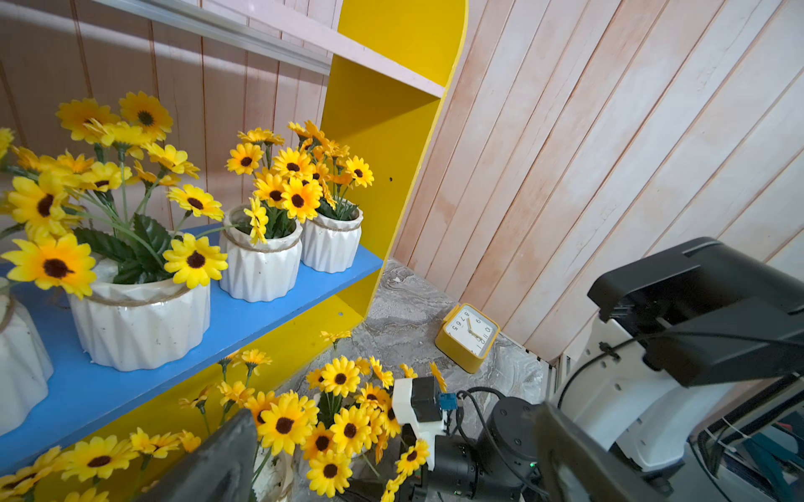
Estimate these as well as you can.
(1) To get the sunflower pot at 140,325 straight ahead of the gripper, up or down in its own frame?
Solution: down
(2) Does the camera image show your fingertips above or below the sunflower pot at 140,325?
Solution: below
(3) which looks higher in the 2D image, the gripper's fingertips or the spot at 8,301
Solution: the spot at 8,301
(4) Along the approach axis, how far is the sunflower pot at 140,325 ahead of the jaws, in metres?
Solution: 0.103 metres
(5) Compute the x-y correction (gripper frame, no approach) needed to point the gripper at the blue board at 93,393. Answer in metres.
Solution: 0.226 metres to the left / 0.092 metres down
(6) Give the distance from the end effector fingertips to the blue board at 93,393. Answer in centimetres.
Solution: 25.7 centimetres
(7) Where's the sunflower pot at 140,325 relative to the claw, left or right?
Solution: left
